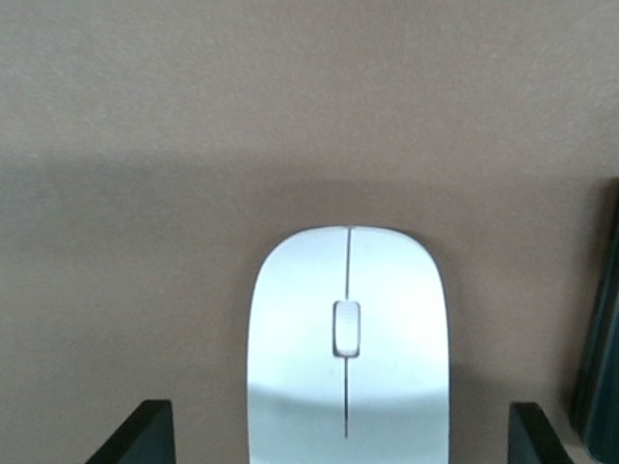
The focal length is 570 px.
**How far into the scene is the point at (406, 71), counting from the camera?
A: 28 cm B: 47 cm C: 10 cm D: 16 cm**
D

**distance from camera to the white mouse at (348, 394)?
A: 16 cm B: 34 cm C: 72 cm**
A

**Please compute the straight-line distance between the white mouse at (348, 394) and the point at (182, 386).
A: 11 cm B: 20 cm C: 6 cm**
C

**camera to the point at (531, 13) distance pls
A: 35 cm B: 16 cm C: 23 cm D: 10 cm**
B

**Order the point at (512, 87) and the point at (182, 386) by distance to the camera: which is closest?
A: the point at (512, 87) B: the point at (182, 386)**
A

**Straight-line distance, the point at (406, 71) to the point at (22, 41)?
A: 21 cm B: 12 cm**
B

